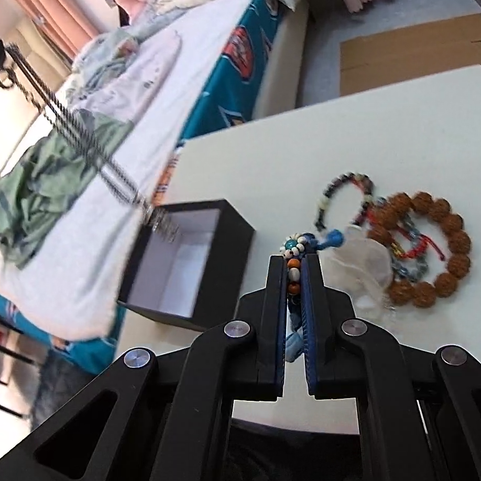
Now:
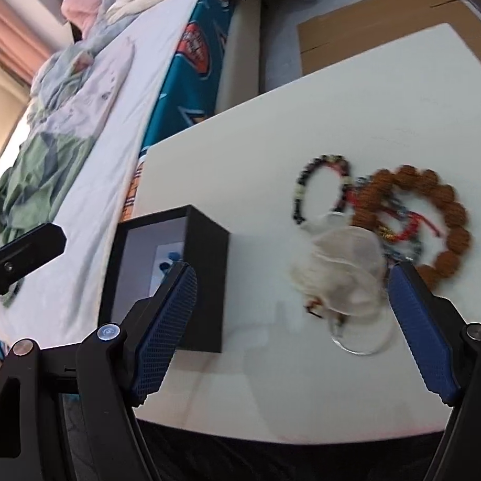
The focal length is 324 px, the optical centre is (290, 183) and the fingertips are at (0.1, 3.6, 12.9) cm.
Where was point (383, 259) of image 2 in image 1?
[391, 272]
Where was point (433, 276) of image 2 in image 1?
[431, 293]
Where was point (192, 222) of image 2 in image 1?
[223, 215]
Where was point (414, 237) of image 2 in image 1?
[421, 257]
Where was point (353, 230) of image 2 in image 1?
[369, 242]
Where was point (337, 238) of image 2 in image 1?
[353, 247]
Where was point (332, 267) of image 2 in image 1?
[345, 272]
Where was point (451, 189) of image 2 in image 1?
[460, 219]
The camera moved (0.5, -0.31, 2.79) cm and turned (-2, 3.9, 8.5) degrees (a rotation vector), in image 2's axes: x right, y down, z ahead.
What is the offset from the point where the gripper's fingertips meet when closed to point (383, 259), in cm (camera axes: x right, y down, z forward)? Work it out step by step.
Same point in image 1: (391, 272)
Lens distortion: too large to triangulate
Depth by eye ≈ 19.6 cm
Right of the camera ≈ 5.9 cm
Down from the camera ≈ 4.8 cm
Offset = (right, down, depth) - fingertips = (5.9, 4.8, 19.6) - (0.1, 3.6, 12.9) = (5.8, 1.2, 6.7) cm
If I closed now, would that point be between the fingertips? no
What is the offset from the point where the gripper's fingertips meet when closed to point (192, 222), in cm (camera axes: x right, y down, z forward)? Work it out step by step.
Same point in image 1: (223, 215)
Lens distortion: too large to triangulate
Depth by eye ≈ 25.5 cm
Right of the camera ≈ -8.0 cm
Down from the camera ≈ 3.2 cm
Offset = (right, down, depth) - fingertips = (-8.0, 3.2, 25.5) - (0.1, 3.6, 12.9) = (-8.1, -0.4, 12.6) cm
If I closed now, would that point be between the fingertips? no
